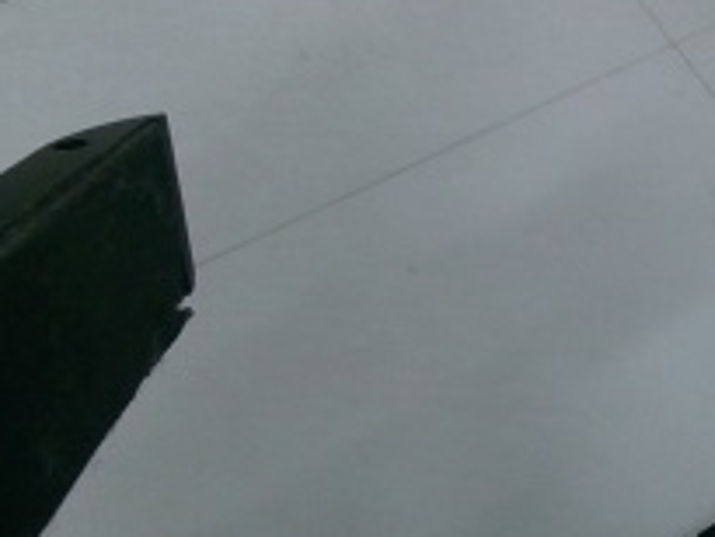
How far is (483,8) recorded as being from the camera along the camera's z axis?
0.674 ft

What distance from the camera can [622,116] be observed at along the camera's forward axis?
0.19 m

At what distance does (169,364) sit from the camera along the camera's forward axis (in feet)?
0.58

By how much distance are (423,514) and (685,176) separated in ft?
0.34

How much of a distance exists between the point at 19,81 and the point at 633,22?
0.16m

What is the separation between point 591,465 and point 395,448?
43 mm

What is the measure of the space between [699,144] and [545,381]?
0.08 m

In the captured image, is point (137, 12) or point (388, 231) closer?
point (388, 231)

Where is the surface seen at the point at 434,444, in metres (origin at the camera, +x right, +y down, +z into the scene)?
(0.017, 0.038, 0.166)

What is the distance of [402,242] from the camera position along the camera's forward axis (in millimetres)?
183

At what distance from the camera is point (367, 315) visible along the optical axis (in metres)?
0.18

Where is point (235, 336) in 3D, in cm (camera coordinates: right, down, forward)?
(-2.6, 1.5, 17.9)

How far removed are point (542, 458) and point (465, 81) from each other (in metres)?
0.10

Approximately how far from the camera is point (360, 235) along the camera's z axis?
0.604 feet

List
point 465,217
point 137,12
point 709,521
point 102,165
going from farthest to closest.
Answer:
point 137,12 → point 465,217 → point 709,521 → point 102,165

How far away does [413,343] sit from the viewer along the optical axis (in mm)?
174

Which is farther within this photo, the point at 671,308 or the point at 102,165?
the point at 671,308

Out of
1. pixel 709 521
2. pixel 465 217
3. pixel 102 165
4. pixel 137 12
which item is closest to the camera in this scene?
pixel 102 165

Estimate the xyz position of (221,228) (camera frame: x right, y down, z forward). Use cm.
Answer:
(-3.1, -1.0, 18.7)

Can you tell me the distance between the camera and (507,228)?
182mm

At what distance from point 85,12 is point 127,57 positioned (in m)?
0.02

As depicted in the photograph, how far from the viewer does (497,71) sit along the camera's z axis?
198 millimetres

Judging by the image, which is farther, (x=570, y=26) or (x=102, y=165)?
(x=570, y=26)
